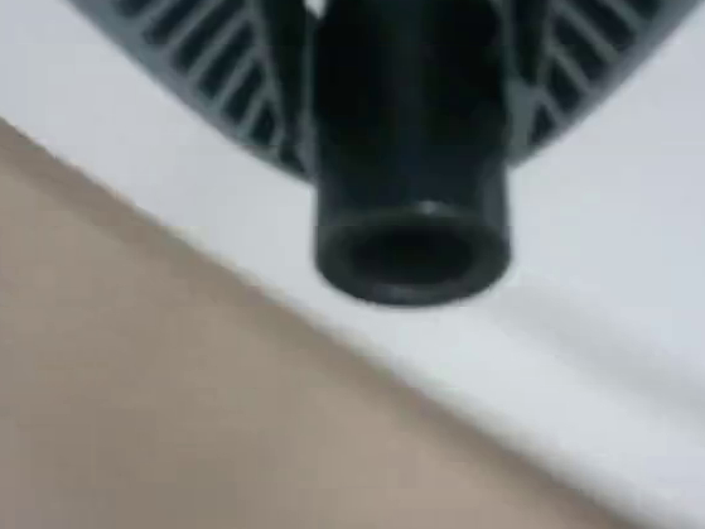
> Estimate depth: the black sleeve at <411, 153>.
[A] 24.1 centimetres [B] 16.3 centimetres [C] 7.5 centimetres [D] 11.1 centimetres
C
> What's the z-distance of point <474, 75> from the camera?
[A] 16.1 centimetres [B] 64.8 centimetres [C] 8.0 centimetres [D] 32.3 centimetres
C
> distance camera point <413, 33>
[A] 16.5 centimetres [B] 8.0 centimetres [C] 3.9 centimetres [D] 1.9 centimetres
B
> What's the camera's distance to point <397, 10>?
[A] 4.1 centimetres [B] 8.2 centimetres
B
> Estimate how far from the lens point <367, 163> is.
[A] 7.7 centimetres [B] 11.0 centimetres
A
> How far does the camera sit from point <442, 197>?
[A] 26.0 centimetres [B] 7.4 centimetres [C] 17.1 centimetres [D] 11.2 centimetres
B
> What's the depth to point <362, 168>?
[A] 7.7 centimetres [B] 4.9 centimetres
A
